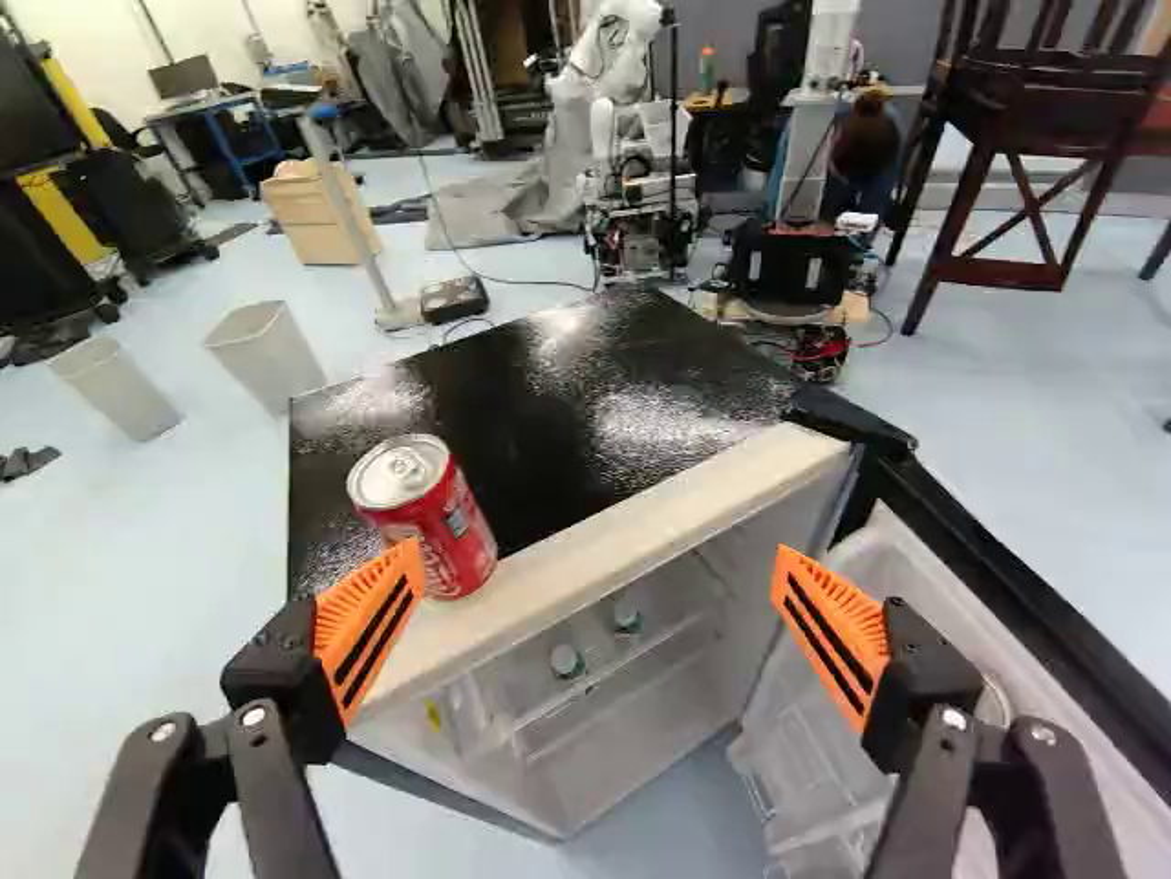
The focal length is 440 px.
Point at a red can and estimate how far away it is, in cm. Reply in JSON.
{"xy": [436, 511], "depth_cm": 26.1}
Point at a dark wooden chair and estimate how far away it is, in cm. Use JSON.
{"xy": [1047, 114], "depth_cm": 121.3}
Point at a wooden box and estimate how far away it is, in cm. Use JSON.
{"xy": [321, 213], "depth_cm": 287.0}
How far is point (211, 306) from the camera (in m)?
2.926
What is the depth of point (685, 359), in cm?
46.3
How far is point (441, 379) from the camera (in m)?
0.489
